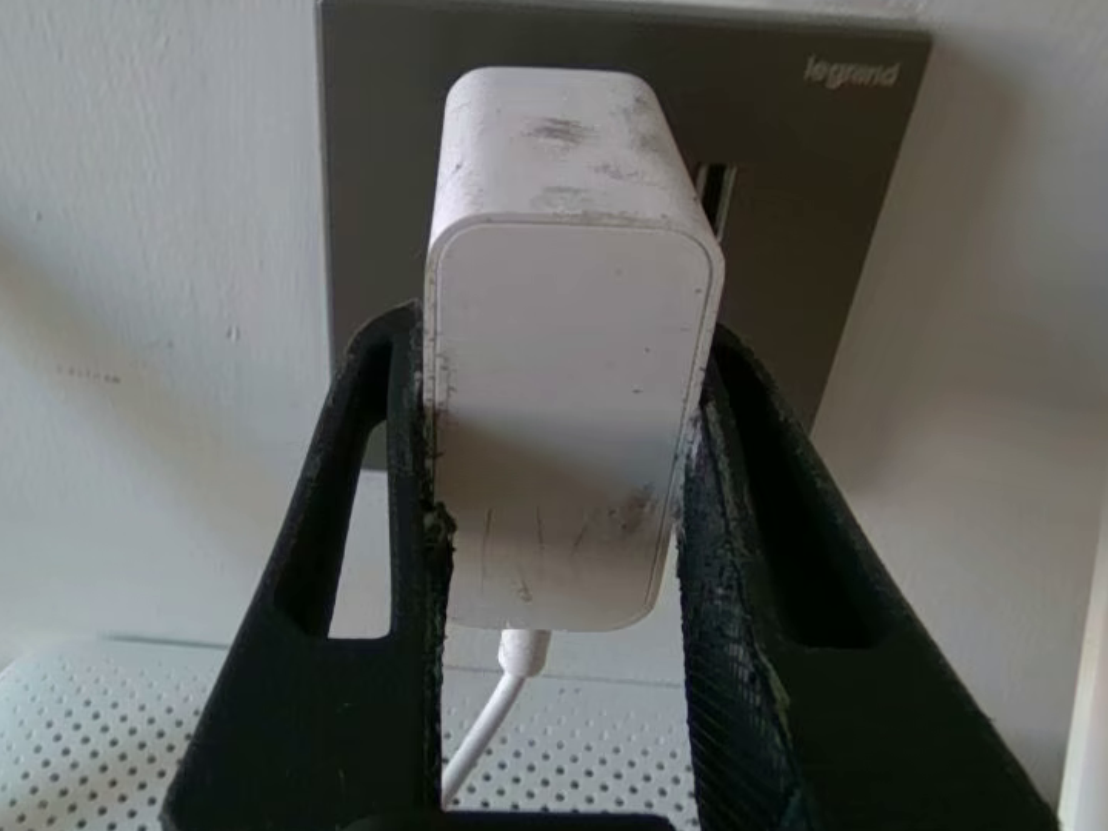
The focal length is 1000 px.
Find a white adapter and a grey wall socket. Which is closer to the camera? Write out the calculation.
White adapter: at (571, 357), depth ≈ 10.4 cm
Grey wall socket: at (828, 173), depth ≈ 14.8 cm
Compare the depths: 10.4 < 14.8
Closer to the camera: white adapter
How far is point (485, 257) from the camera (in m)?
0.098
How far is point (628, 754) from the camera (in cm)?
21.9
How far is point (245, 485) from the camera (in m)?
0.198
